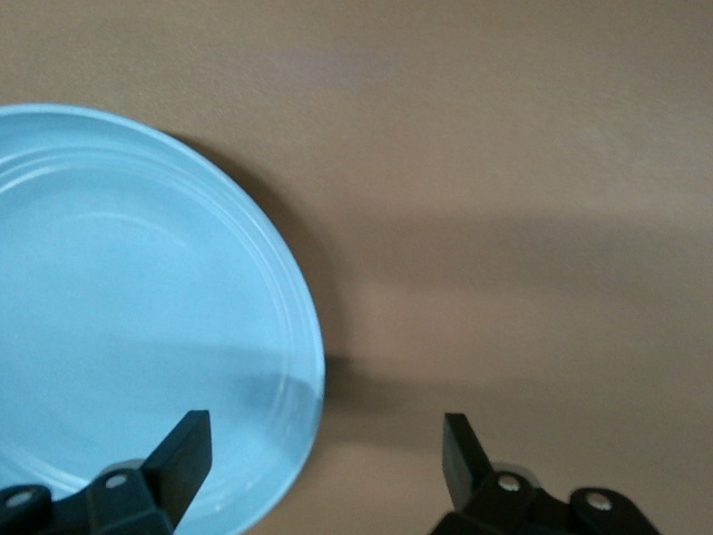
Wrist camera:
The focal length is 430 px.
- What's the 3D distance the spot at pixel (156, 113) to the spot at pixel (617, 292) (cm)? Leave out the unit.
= 20.5
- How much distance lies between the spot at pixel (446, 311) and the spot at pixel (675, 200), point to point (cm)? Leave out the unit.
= 10.3
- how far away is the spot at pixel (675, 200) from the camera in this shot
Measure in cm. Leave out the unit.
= 17.3
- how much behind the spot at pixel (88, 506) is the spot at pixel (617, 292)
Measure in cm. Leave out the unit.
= 8.2
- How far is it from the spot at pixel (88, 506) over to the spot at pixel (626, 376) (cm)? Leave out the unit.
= 20.2
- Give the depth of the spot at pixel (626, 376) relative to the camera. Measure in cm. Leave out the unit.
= 18.9
